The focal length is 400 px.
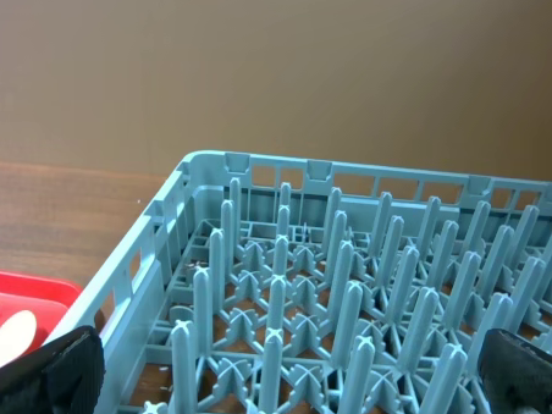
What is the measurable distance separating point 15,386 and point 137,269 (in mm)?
264

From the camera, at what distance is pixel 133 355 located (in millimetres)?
285

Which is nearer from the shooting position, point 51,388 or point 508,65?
point 51,388

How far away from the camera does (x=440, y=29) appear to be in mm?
504

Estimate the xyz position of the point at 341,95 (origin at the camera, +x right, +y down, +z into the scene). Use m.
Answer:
(0.092, -0.157, 0.553)

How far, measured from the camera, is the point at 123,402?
0.269 meters

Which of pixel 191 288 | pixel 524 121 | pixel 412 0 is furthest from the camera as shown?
pixel 524 121

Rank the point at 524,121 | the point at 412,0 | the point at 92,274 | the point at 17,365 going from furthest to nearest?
1. the point at 524,121
2. the point at 412,0
3. the point at 92,274
4. the point at 17,365

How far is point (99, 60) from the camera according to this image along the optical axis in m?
0.557

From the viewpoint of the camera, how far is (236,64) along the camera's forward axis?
0.544 metres

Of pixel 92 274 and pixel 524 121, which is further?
pixel 524 121

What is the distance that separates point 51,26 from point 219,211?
13.81 inches

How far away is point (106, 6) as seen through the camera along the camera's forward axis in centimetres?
52.5

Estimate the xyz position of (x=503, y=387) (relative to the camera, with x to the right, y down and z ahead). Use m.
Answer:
(0.049, 0.039, 0.083)

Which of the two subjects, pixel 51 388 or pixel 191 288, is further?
pixel 191 288

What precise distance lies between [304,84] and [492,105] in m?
0.267

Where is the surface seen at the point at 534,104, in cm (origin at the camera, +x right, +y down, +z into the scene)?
(36.3, -14.4, 53.6)

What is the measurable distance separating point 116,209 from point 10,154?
252 mm

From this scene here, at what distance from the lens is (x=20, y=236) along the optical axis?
45.4 cm

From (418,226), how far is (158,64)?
0.411m

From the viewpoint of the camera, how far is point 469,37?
50.5 centimetres

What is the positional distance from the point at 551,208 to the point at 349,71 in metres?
0.304

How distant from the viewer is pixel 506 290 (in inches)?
16.22
